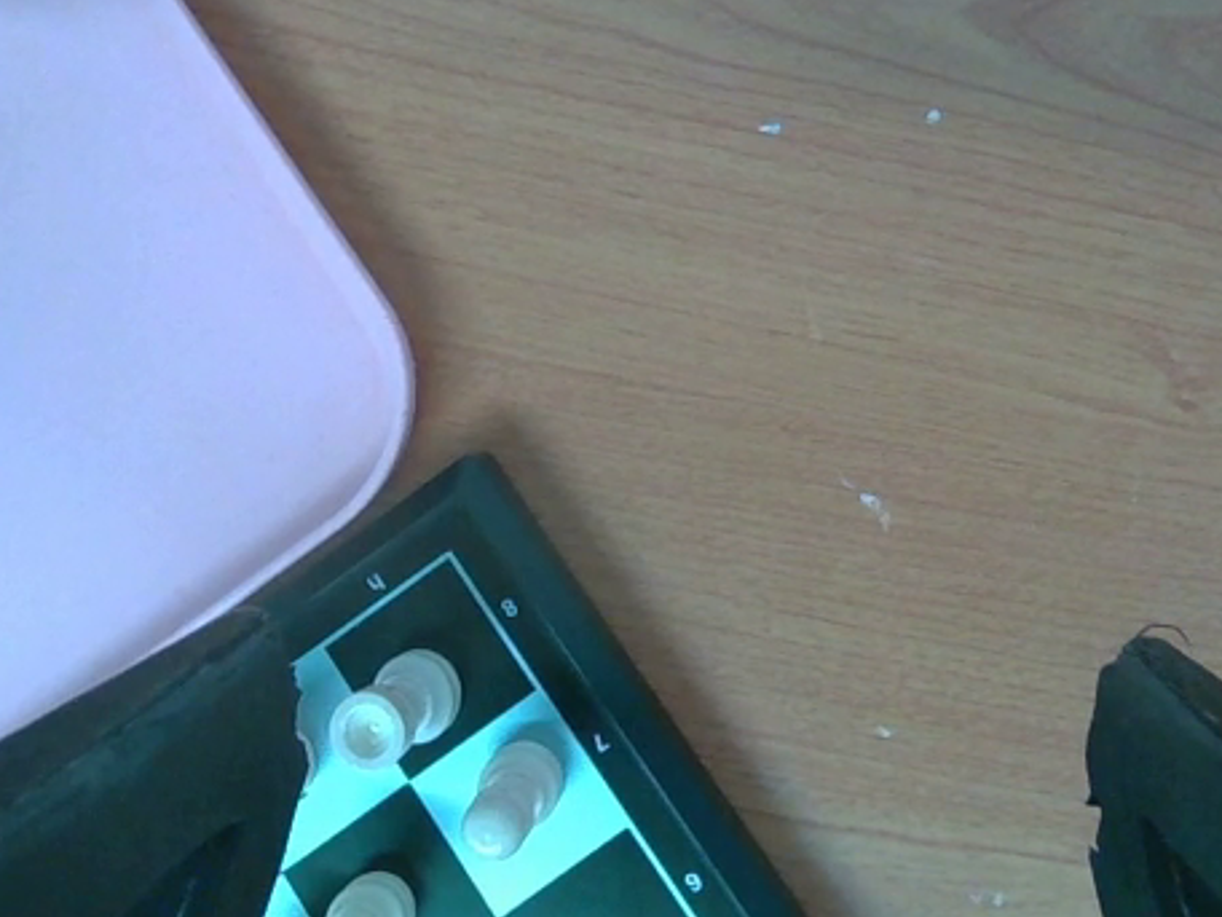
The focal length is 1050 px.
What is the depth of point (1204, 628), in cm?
21.3
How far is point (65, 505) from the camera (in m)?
0.23
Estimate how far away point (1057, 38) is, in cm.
22.9
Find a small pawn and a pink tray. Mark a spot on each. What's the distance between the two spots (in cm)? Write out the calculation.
Small pawn: pixel (518, 792), depth ≈ 19.0 cm
Pink tray: pixel (119, 368), depth ≈ 23.8 cm
Gap in the image plane ≈ 12.4 cm
Depth gap = 23.8 − 19.0 = 4.8 cm
Total distance = √(gap in the image plane² + depth gap²) = √(12.4² + 4.8²) = 13.3 cm
